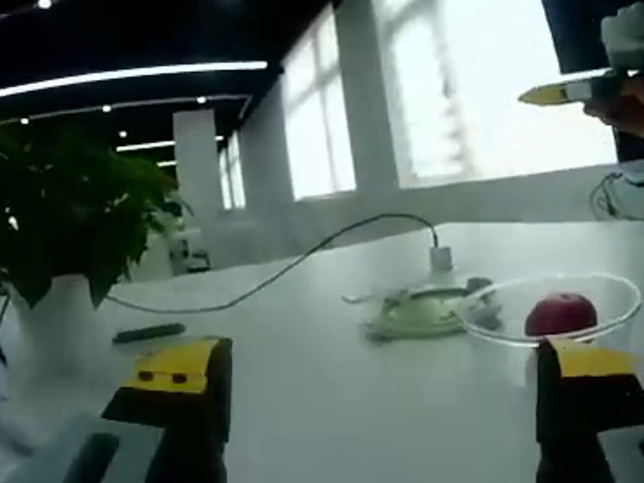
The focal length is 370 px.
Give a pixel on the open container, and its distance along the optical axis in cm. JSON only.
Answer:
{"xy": [508, 314], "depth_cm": 33.7}

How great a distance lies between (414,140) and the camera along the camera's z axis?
220.4 centimetres

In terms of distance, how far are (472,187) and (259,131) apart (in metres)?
4.292

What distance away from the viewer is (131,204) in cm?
43.3

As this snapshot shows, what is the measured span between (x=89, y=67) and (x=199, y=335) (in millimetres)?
4057

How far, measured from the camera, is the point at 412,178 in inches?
90.15

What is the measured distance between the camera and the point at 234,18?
3072 millimetres

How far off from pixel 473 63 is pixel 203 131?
451.3cm

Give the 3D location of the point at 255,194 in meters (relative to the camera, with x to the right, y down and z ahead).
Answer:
(-1.091, -0.746, 5.937)

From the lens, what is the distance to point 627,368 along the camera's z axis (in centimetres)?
6.9

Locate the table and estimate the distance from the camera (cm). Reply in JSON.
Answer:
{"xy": [334, 454], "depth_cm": 23.7}

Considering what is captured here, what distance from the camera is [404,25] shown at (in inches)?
81.07

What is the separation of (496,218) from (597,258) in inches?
49.31

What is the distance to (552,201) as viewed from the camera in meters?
1.373

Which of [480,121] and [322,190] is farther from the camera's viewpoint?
[322,190]

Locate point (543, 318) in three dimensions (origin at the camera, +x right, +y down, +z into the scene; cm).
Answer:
(18.9, 7.4, 27.6)

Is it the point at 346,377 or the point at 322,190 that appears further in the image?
the point at 322,190

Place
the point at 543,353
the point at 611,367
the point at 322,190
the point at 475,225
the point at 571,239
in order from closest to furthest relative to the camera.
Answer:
1. the point at 611,367
2. the point at 543,353
3. the point at 571,239
4. the point at 475,225
5. the point at 322,190

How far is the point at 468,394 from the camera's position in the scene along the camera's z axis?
27.4cm
